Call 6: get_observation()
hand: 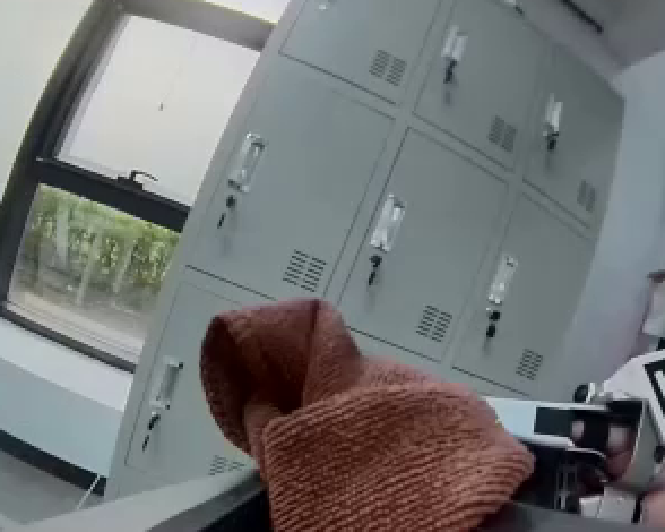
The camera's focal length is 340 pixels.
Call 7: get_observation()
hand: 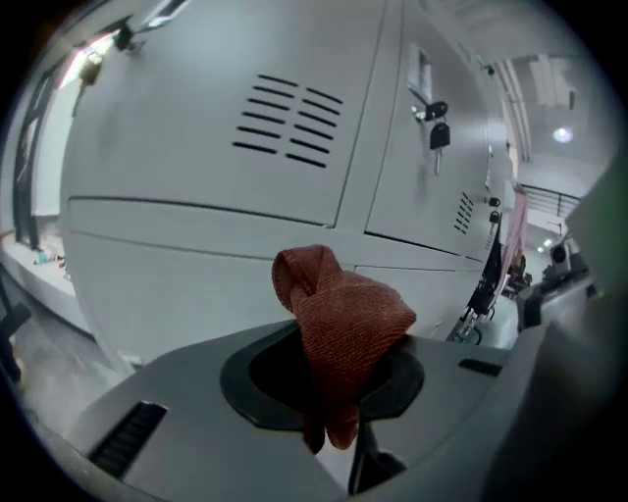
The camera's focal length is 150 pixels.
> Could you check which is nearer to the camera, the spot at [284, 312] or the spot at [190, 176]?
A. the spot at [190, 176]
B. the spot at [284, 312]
A
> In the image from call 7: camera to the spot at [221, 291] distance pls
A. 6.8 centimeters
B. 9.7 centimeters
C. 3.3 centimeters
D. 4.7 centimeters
B
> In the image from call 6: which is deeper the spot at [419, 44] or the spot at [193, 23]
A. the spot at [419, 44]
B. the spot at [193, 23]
B
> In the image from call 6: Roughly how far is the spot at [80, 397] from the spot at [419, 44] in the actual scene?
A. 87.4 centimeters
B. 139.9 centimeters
B
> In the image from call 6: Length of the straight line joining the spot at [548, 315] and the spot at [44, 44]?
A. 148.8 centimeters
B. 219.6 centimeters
B
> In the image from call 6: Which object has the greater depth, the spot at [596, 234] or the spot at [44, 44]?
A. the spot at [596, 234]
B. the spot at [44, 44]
B
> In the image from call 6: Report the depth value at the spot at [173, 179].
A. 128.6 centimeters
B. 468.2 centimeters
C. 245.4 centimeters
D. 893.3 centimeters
A
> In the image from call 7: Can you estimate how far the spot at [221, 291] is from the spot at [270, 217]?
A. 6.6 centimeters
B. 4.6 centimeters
A
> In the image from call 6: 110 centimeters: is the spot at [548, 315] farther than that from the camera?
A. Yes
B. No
B
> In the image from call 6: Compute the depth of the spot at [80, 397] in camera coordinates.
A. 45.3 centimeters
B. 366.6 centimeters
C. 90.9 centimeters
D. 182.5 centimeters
C
